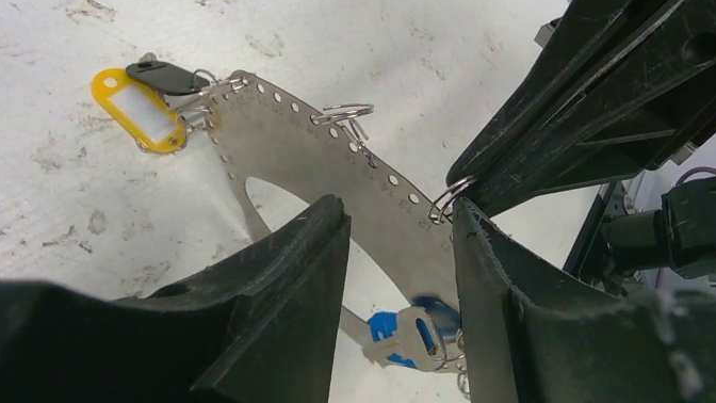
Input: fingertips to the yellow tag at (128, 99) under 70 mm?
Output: No
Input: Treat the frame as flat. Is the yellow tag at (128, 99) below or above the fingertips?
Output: Above
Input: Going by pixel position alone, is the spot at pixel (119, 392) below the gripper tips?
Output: Yes
